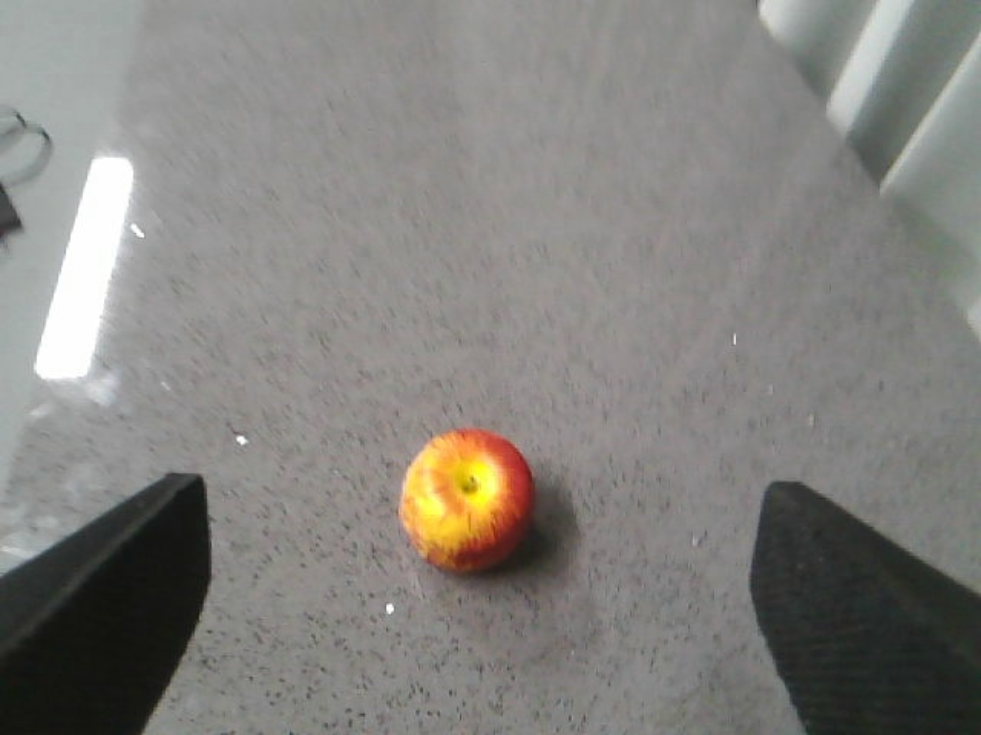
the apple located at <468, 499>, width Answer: 0.069 m
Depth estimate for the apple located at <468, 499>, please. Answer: 0.385 m
